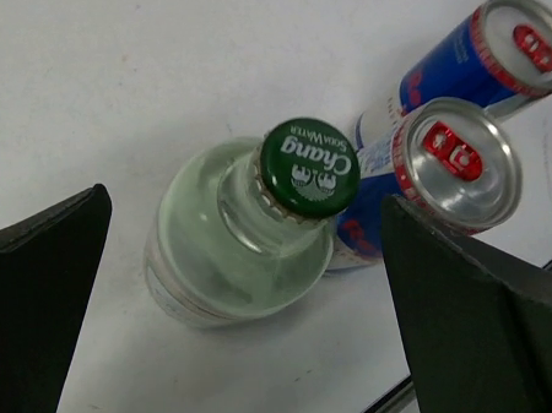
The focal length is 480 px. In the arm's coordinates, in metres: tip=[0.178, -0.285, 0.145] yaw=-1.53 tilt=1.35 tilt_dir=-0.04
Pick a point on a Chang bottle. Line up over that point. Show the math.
Chang bottle: at (238, 240)
Going straight down, the gripper lands at: (242, 202)
Offset right in the image ≈ -0.003 m
Offset up in the image ≈ -0.013 m
Image right, in the arm's axes = (cos(yaw), sin(yaw)) = (cos(-1.53), sin(-1.53)) = (0.041, -0.999)
Image up, in the arm's axes = (-sin(yaw), cos(yaw)) = (0.999, 0.041)
Move = offset right × image right + offset up × image up = -0.003 × (0.041, -0.999) + (-0.013) × (0.999, 0.041) = (-0.013, 0.002) m
Target = tip + move = (0.178, -0.285) + (-0.013, 0.002) = (0.165, -0.283) m
Distance to move = √((-0.013)² + 0.002²) = 0.013 m
Lined up already (within 0.02 m)? 0.013 < 0.02, so yes
